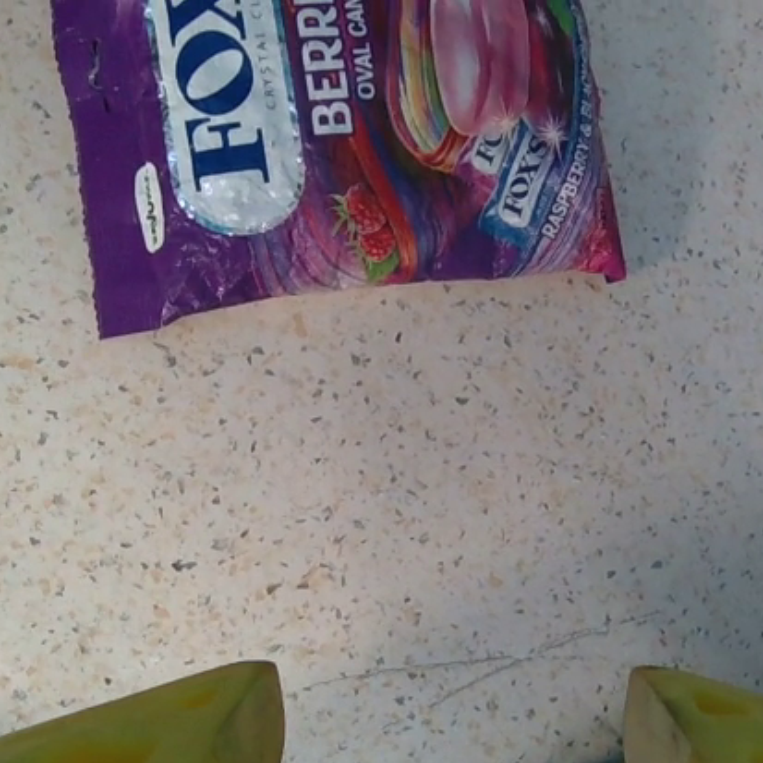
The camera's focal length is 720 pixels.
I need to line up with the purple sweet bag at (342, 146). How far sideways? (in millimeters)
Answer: 31 millimetres left
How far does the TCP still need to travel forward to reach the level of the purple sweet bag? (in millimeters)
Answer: about 141 millimetres
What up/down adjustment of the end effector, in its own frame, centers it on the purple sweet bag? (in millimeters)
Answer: 55 millimetres up
